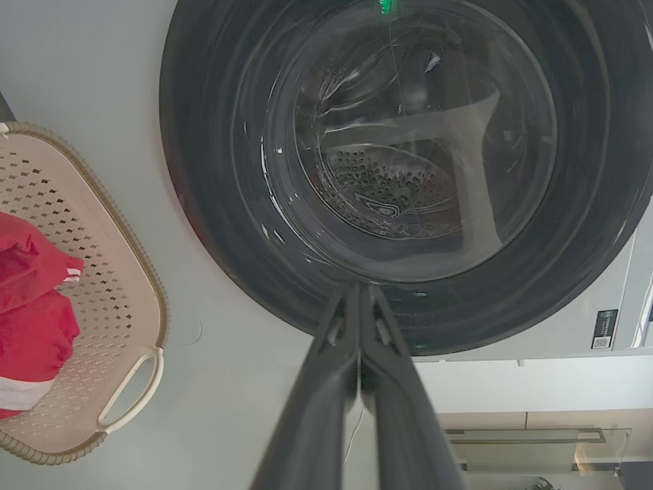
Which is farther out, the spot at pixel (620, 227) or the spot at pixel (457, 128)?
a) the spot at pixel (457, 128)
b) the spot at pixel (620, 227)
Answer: a) the spot at pixel (457, 128)
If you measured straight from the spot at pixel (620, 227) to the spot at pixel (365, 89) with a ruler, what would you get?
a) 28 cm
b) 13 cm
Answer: a) 28 cm
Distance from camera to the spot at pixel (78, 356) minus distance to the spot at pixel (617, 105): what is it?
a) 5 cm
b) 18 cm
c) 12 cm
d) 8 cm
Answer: b) 18 cm
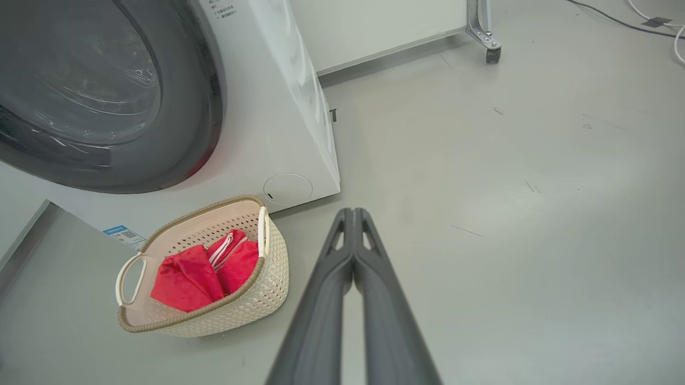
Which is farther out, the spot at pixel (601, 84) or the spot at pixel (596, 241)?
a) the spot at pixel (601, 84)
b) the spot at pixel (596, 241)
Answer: a) the spot at pixel (601, 84)
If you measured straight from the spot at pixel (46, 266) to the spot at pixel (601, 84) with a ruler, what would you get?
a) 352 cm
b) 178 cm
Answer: b) 178 cm
